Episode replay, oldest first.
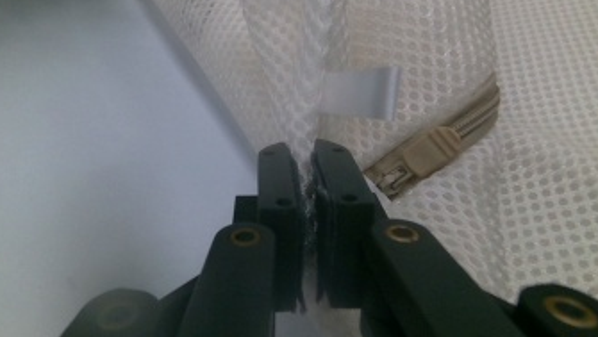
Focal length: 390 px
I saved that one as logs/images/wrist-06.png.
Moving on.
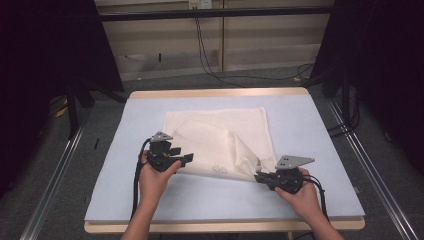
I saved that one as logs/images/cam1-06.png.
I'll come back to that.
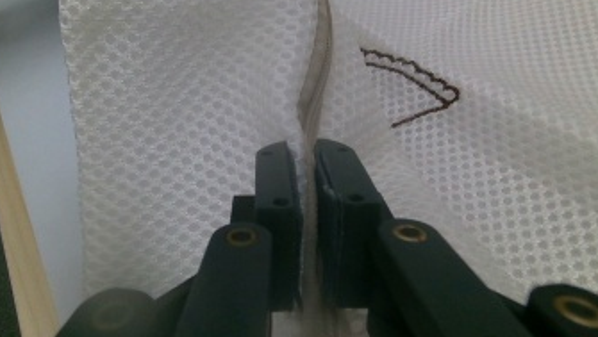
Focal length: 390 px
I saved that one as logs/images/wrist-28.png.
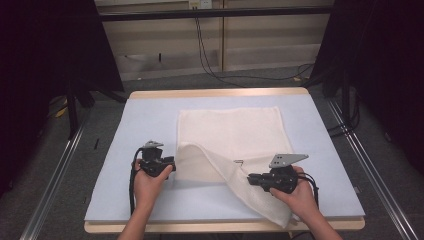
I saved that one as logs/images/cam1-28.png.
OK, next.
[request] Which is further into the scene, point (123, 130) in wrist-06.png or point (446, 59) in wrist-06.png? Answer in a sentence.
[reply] Point (123, 130) in wrist-06.png sits farther back.
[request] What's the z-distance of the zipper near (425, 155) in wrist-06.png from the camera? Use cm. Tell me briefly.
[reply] Roughly 13.1 centimetres from the viewpoint.
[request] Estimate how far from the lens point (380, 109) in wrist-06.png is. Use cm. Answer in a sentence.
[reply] The camera is 9.8 centimetres from point (380, 109) in wrist-06.png.
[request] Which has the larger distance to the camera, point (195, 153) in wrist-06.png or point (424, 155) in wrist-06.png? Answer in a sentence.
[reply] I think point (195, 153) in wrist-06.png.
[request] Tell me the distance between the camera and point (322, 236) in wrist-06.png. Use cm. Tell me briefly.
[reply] Looks like 8.6 centimetres.
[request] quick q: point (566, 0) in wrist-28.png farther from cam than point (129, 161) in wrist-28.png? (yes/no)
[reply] yes
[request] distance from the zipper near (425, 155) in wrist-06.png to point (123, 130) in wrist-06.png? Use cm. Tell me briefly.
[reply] Looks like 12.5 centimetres.
